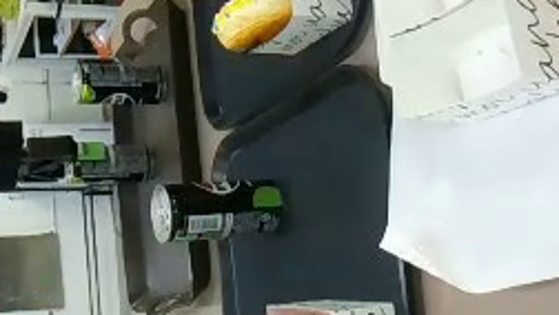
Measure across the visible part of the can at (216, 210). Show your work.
Actual size ≈ 4.4 cm
Edge pixels: (216, 185), (218, 238)
Apparent size = sqrt((218 - 216)^2 + (238 - 185)^2) = 53 px
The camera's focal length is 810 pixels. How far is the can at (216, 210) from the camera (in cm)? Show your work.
Distance from the camera = focal length * actual size / apparent size = 810 * 4.4 / 53 = 67.2 cm
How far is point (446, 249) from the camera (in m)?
0.450
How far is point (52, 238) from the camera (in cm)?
389.3
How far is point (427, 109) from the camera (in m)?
0.441
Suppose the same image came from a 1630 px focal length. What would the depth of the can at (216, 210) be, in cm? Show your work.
Distance from the camera = focal length * actual size / apparent size = 1630 * 4.4 / 53 = 135.3 cm
